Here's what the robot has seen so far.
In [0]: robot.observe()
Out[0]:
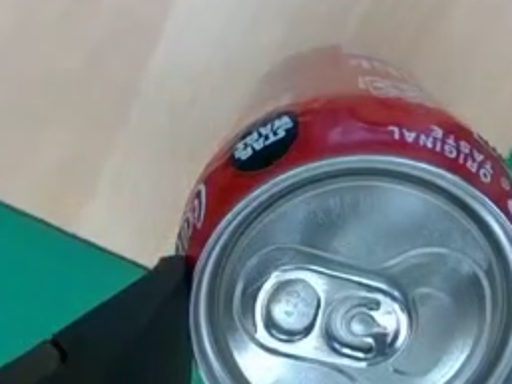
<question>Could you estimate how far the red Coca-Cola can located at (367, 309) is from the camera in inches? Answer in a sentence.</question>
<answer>The distance from the camera to the red Coca-Cola can located at (367, 309) is 4.1 in.</answer>
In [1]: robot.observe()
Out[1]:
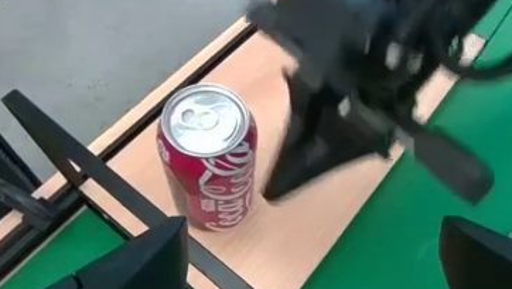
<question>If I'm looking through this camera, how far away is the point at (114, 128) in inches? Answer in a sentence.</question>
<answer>Seen from the camera, the point at (114, 128) lies at a depth of 19.6 in.</answer>
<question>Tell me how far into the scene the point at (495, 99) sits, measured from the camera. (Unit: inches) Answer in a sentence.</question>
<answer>From the look of it, the point at (495, 99) is 21.3 in from the camera.</answer>
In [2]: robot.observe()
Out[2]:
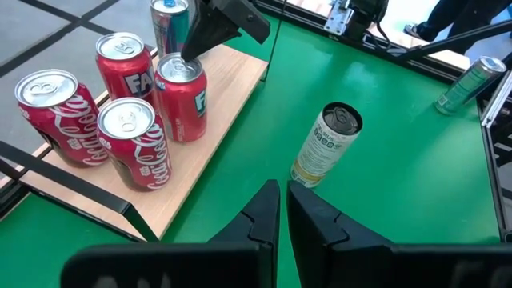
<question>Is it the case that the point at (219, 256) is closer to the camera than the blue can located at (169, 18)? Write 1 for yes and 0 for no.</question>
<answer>1</answer>
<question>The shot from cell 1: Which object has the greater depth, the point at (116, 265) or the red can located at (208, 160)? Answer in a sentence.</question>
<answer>For the point at (116, 265) versus the red can located at (208, 160), the deeper object is the red can located at (208, 160).</answer>
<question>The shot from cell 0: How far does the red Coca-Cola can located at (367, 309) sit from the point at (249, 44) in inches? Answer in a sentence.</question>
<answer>The distance of the point at (249, 44) from the red Coca-Cola can located at (367, 309) is about 5.5 in.</answer>
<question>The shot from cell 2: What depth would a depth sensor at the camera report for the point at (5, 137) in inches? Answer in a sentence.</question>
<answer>From the lens, the point at (5, 137) is about 48.2 in away.</answer>
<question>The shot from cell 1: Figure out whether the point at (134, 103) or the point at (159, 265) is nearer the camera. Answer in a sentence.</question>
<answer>Of the point at (159, 265) and the point at (134, 103), the camera is closer to the point at (159, 265).</answer>
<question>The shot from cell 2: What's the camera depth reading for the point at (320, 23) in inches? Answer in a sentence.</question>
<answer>Looking through the camera, the point at (320, 23) is about 29.2 in away.</answer>
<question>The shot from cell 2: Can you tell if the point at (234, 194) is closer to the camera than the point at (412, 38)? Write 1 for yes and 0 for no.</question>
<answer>1</answer>
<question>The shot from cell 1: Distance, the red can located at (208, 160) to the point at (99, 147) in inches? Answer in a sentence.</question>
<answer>The actual distance between the red can located at (208, 160) and the point at (99, 147) is close to 8.8 in.</answer>
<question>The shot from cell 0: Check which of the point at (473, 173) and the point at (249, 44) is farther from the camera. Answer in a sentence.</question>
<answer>Between the point at (473, 173) and the point at (249, 44), the object deeper in the scene is the point at (249, 44).</answer>
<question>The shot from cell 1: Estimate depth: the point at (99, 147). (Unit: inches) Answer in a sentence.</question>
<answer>The picture puts the point at (99, 147) at a depth of 18.7 in.</answer>
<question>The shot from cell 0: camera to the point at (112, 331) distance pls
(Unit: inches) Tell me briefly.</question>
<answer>The point at (112, 331) is at a depth of 3.1 in.</answer>
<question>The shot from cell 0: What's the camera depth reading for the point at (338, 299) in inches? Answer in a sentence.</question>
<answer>The point at (338, 299) lies at roughly 4.1 in from the camera.</answer>
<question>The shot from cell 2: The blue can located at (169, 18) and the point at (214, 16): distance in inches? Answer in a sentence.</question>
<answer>The real-world distance between the blue can located at (169, 18) and the point at (214, 16) is approximately 4.4 in.</answer>
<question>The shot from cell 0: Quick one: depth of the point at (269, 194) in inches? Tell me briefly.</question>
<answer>The point at (269, 194) is at a depth of 4.0 in.</answer>
